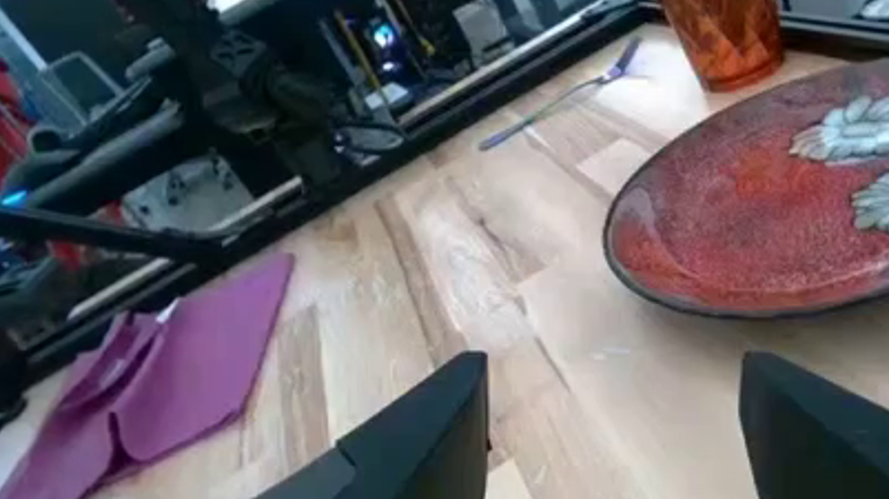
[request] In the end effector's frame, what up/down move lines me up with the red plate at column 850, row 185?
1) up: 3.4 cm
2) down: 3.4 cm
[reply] 2) down: 3.4 cm
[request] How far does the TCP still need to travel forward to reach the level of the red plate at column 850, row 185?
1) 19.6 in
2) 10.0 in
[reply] 2) 10.0 in
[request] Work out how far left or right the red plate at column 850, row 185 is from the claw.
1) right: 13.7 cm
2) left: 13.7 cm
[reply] 1) right: 13.7 cm
